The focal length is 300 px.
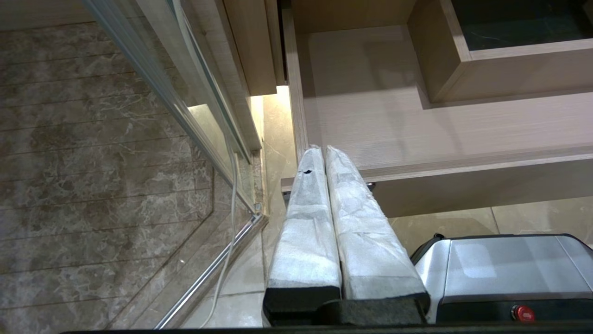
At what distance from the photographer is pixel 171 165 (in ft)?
2.607

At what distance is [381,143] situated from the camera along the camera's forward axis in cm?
53.9

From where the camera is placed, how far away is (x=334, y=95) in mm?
572

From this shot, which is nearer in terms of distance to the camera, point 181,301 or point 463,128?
point 463,128

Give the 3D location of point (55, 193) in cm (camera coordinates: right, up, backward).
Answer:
(-61.3, -5.1, -77.3)

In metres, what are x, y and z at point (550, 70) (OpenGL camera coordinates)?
(0.442, 0.176, -0.497)

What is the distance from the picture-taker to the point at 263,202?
29.04 inches

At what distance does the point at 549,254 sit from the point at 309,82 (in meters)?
0.506

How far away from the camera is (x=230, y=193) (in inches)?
30.18

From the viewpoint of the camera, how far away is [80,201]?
76.2cm

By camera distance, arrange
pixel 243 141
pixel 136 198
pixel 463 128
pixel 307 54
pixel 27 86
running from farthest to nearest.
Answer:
pixel 27 86 → pixel 136 198 → pixel 243 141 → pixel 307 54 → pixel 463 128

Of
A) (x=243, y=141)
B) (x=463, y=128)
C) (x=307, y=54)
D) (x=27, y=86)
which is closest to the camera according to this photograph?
(x=463, y=128)

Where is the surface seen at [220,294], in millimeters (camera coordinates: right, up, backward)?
(-166, -280, -691)

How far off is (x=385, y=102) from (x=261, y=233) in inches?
16.60

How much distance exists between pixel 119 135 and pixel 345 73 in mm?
641

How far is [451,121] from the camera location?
549mm

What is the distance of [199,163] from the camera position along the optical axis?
0.776 meters

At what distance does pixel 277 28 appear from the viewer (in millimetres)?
478

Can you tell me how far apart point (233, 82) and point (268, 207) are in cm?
34.7

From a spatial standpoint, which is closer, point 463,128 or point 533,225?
point 463,128

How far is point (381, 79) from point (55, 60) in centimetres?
99.2

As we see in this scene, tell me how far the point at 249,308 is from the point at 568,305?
581 millimetres

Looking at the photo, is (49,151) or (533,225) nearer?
(533,225)
